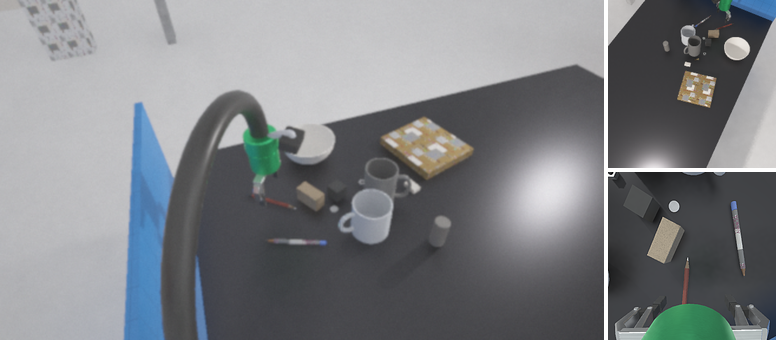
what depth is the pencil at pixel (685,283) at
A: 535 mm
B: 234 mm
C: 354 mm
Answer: B
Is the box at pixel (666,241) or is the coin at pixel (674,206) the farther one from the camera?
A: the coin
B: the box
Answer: A
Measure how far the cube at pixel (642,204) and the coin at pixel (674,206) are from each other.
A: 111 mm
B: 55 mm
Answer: B
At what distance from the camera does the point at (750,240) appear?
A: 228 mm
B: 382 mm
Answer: A
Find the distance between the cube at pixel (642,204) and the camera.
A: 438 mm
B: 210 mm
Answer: B
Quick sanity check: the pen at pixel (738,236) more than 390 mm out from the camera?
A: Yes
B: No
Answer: B
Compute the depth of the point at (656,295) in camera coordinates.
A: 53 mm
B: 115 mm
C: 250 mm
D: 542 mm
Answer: C
